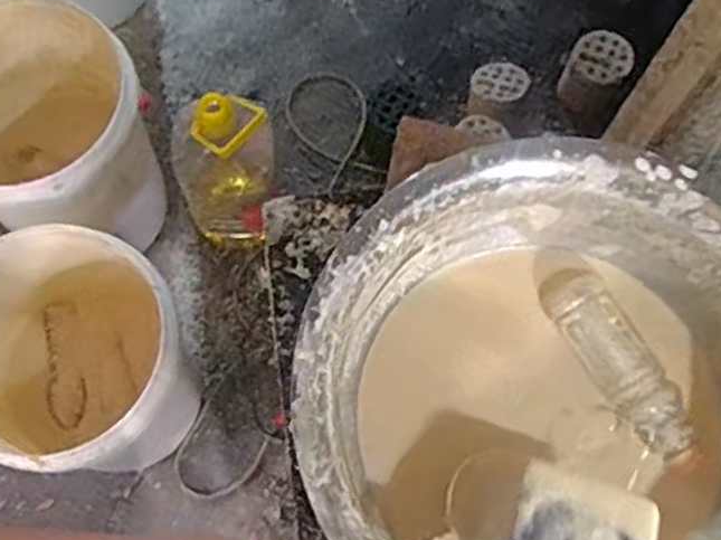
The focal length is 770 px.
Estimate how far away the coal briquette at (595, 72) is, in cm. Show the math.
Edge pixels: (619, 34), (566, 107)
True size ≈ 16.0 cm
Size in pixels = √((619 - 566)² + (107 - 34)²) = 90 px
Distance from the camera = focal length · true size / size in pixels = 770 · 16.0 / 90 = 136.9 cm
